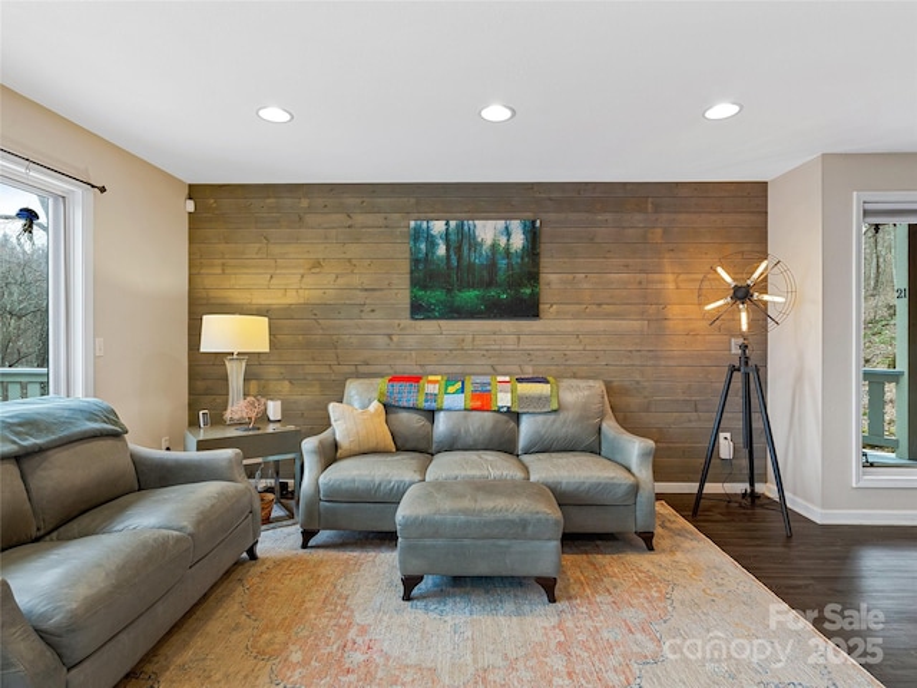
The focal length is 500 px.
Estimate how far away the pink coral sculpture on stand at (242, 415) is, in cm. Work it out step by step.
Opposite edges: (224, 413), (264, 413)
Physical size ≈ 27.7 cm
Size in pixels = 264 - 224 = 40 px
Depth = focal length × physical size / size in pixels = 500 × 27.7 / 40 = 346.2 cm
